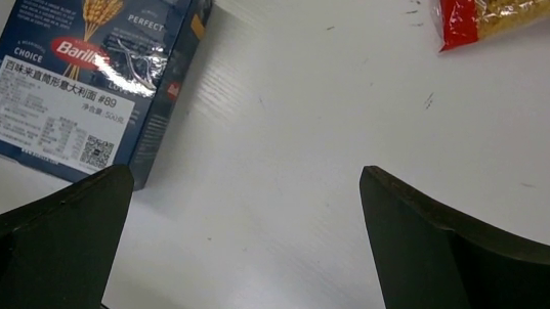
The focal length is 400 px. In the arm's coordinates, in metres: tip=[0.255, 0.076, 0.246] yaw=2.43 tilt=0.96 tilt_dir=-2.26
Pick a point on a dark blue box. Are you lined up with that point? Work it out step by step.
Dark blue box: at (79, 91)
Where the gripper would land if lowered vertically: (260, 164)
Gap right in the picture ≈ -0.143 m
Gap up in the picture ≈ 0.057 m
Picture right, in the arm's axes = (cos(yaw), sin(yaw)) = (cos(2.43), sin(2.43)) = (-0.757, 0.653)
Picture up, in the arm's axes = (-sin(yaw), cos(yaw)) = (-0.653, -0.757)
Move = gap right × picture right + gap up × picture up = -0.143 × (-0.757, 0.653) + 0.057 × (-0.653, -0.757) = (0.071, -0.137) m
Goal = tip + move = (0.255, 0.076) + (0.071, -0.137) = (0.326, -0.061) m
Distance to move = √(0.071² + (-0.137)²) = 0.154 m
Lined up (within 0.02 m)? 0.154 ≥ 0.02, so no
